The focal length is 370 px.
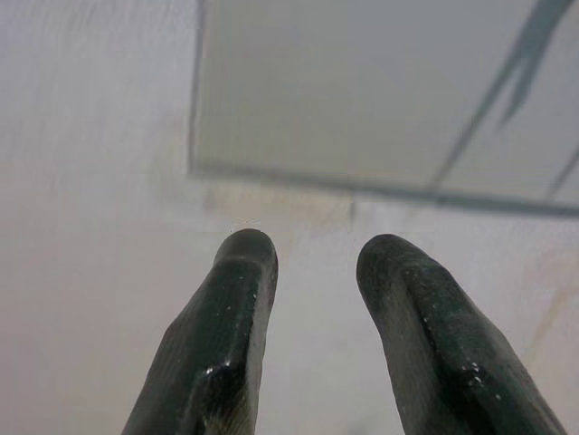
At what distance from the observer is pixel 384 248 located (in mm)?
91

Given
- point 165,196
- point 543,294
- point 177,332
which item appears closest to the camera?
point 177,332

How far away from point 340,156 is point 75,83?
0.121 meters

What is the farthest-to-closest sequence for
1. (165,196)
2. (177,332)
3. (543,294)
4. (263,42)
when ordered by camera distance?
(543,294)
(165,196)
(263,42)
(177,332)

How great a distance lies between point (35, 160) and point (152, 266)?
76 millimetres

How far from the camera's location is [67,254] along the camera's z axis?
0.636ft

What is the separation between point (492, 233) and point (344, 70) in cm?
13.2

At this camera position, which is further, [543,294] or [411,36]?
[543,294]

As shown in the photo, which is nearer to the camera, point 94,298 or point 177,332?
point 177,332

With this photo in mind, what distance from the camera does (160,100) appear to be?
6.33 inches

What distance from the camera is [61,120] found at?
0.161 meters

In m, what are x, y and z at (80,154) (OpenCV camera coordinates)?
(-0.098, -0.028, 0.169)

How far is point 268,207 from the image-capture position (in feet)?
0.629

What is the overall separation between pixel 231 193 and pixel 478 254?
0.151 metres

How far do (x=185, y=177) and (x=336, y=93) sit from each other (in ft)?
0.267

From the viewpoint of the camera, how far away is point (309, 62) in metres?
0.157

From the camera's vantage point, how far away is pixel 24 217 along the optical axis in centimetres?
18.1

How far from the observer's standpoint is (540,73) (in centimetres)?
16.9

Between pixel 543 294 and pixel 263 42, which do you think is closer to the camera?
pixel 263 42

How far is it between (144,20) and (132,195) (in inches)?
3.10

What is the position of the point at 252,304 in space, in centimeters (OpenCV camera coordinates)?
(-0.7, 1.6, 6.7)

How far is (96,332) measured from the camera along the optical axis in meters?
0.222

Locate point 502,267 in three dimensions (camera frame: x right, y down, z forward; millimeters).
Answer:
(131, 33, 229)
